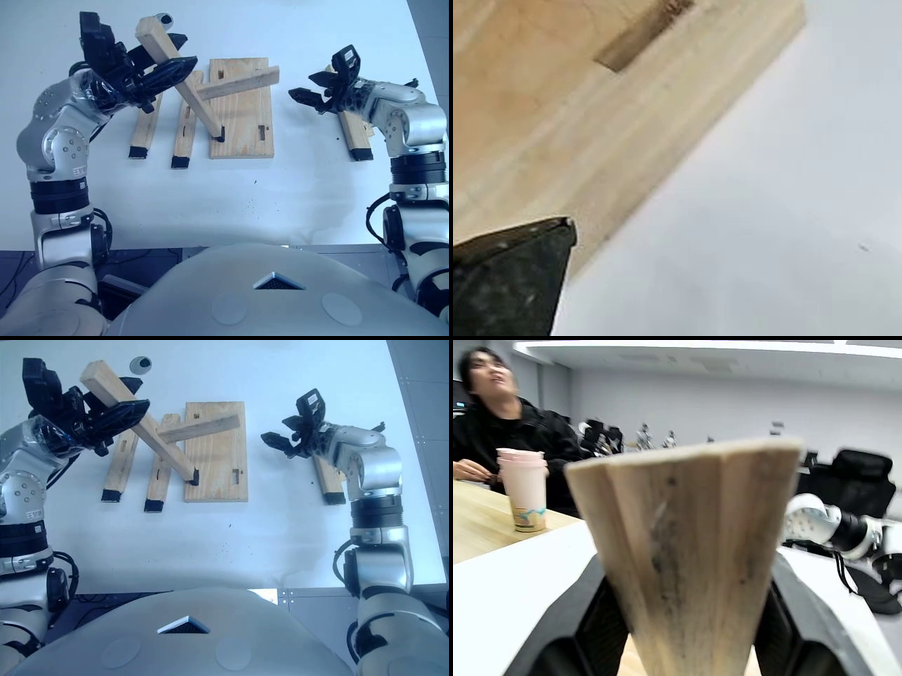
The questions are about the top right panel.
Check whether the point at x=566, y=254 lies at a greater depth than the board at x=501, y=70. Answer: no
Which is nearer in depth, the point at x=791, y=238 or the point at x=767, y=31? Answer: the point at x=791, y=238
Check which of the point at x=726, y=21 and the point at x=785, y=294 is farther from the camera. Answer: the point at x=726, y=21
